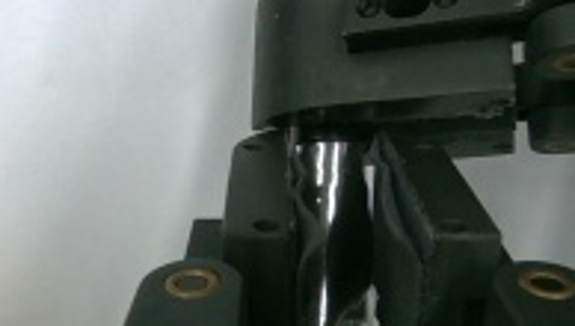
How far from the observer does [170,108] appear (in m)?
0.171

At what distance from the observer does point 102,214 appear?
0.167 metres

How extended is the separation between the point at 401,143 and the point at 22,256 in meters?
0.115

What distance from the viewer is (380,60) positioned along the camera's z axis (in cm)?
8.3

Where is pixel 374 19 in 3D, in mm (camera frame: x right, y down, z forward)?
(11, -18, 82)

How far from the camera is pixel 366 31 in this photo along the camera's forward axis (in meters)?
0.081

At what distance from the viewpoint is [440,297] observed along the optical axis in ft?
0.254

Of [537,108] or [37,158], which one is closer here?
[537,108]

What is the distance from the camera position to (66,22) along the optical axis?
0.179 metres

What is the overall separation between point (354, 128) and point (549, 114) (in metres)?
0.036

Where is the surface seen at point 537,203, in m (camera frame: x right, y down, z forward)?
(0.061, 0.010, 0.156)

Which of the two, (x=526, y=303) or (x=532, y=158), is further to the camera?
(x=532, y=158)

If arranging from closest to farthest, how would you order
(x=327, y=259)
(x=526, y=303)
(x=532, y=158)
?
(x=526, y=303) → (x=327, y=259) → (x=532, y=158)

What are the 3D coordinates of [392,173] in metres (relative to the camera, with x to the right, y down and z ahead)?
(0.015, 0.002, 0.093)

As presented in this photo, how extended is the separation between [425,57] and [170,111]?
101 mm

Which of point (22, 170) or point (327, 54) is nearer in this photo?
point (327, 54)

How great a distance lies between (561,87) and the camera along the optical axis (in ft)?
0.341

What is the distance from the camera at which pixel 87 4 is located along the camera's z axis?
0.179 m

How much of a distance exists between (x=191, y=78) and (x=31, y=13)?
5.0cm

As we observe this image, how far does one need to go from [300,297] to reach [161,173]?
8.8cm

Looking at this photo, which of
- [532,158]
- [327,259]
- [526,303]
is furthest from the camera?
[532,158]

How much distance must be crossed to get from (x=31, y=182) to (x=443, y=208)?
0.125 meters

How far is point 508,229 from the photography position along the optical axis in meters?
0.156
